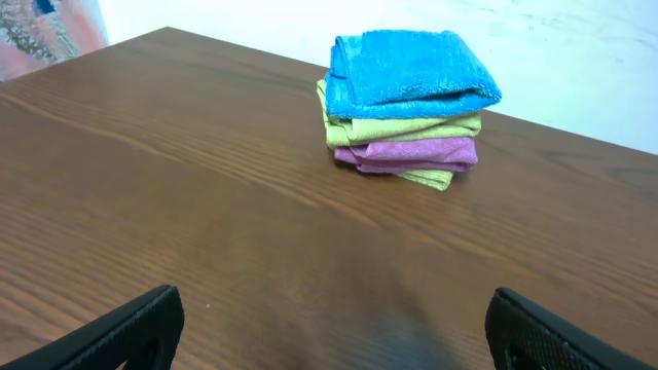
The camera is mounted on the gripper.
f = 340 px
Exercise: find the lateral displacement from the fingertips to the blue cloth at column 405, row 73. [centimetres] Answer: It comes to 7.2cm right.
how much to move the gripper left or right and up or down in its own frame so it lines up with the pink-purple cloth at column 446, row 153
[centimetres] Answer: You'd move 12.0cm right and 5.1cm down.
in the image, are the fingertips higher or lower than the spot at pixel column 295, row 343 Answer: In the image, the fingertips appear higher than the spot at pixel column 295, row 343.
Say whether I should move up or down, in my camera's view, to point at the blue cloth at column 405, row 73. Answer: The gripper should go up.
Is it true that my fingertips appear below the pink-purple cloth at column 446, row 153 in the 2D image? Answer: Yes.
